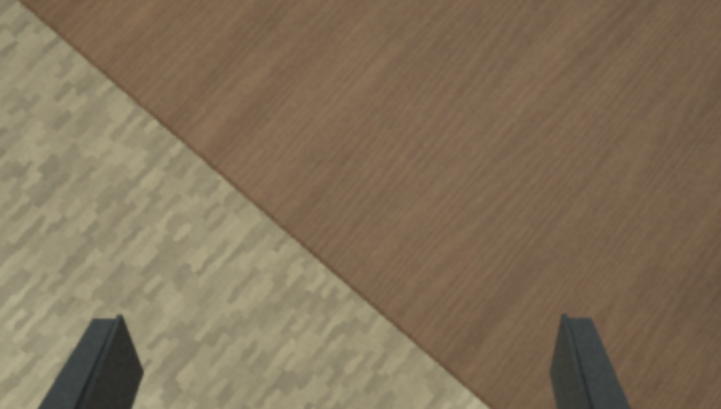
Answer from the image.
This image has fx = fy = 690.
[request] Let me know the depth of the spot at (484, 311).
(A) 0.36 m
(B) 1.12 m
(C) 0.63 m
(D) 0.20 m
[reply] (A) 0.36 m
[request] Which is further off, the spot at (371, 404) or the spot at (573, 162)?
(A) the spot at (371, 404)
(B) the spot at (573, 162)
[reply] (A) the spot at (371, 404)
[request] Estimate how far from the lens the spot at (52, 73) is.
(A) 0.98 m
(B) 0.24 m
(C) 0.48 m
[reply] (A) 0.98 m
